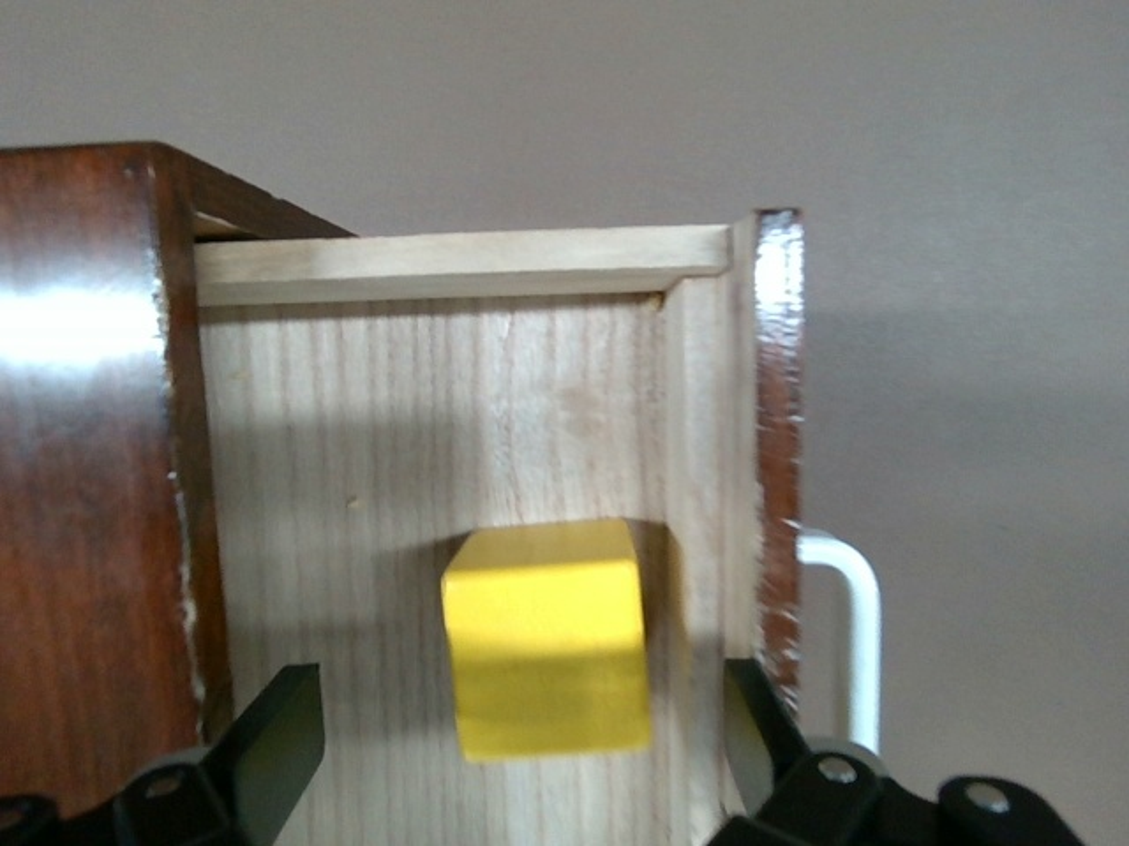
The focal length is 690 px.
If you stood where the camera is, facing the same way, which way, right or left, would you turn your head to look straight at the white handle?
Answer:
right
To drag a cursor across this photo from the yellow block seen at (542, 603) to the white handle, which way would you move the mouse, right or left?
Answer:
right
